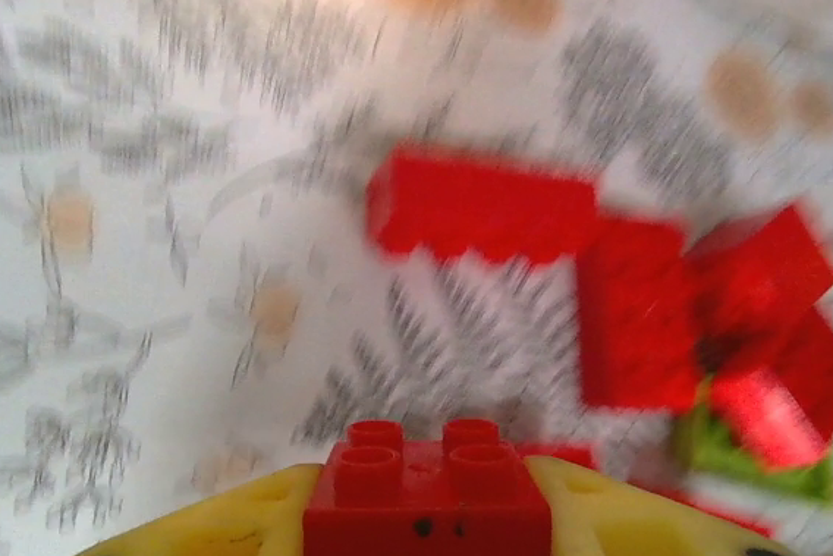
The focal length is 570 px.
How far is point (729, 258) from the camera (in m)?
0.184
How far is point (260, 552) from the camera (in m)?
0.066
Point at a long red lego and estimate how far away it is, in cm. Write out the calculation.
Pixel: (638, 333)
Opposite edges: (633, 219), (641, 408)
Size in the image = √((641 - 633)² + (408 - 219)²) = 189 px
Real size ≈ 6.0 cm
Depth = focal length · real size / size in the image = 570 · 6.0 / 189 = 18.1 cm
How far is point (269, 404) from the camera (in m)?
0.158
